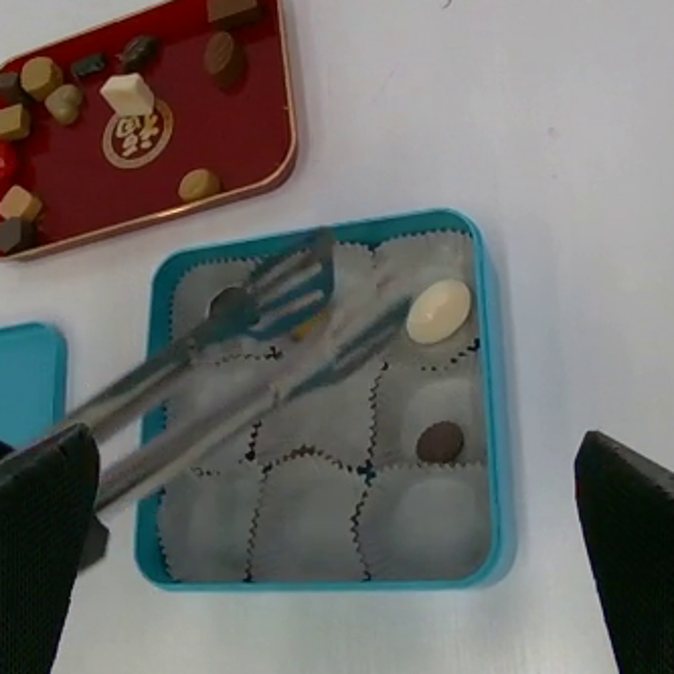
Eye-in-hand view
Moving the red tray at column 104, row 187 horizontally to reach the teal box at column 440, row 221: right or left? right
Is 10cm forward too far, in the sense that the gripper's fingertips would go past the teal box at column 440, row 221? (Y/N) N
